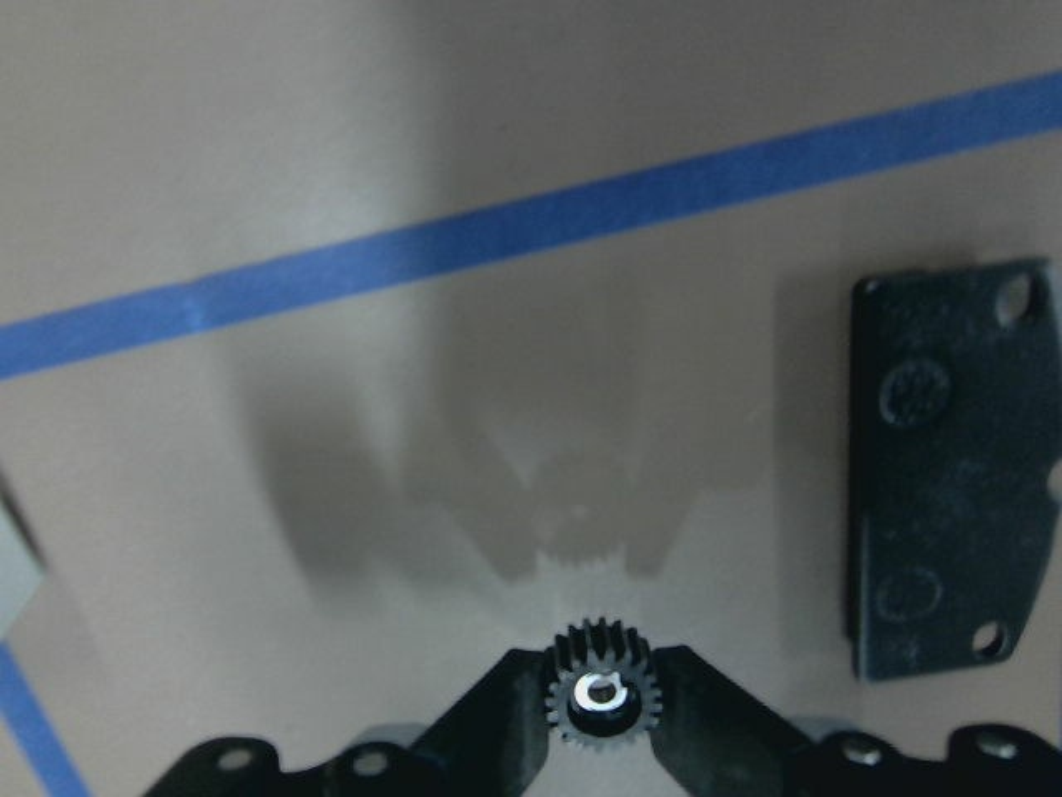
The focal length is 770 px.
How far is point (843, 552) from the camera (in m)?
0.17
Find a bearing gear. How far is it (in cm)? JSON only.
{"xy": [603, 693], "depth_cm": 13.7}
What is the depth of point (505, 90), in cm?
13.4
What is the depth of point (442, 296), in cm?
14.5
